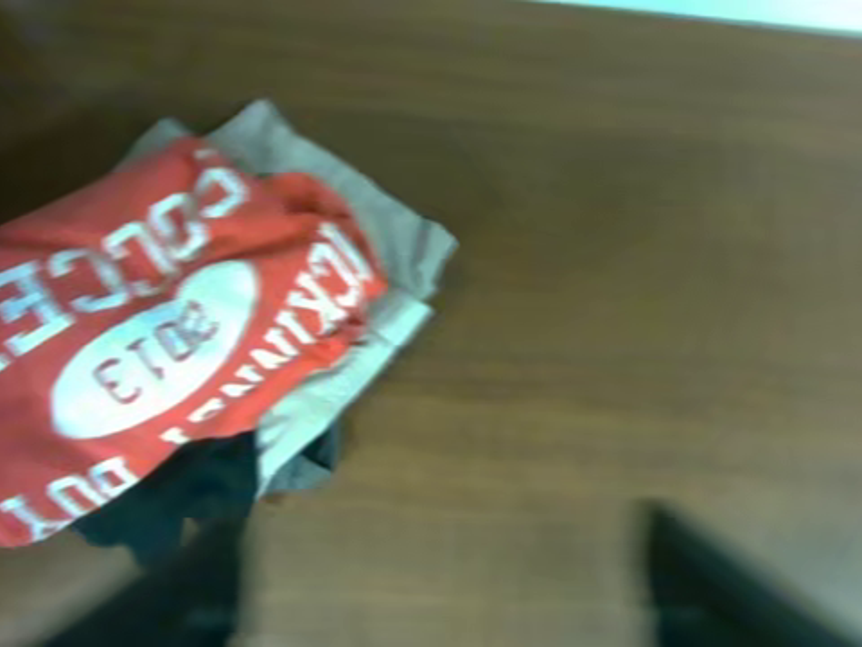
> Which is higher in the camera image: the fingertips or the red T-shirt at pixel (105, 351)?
the red T-shirt at pixel (105, 351)
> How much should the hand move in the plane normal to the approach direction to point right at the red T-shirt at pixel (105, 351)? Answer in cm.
18.6 cm to the left; 7.9 cm down
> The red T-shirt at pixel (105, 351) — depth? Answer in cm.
31.5 cm
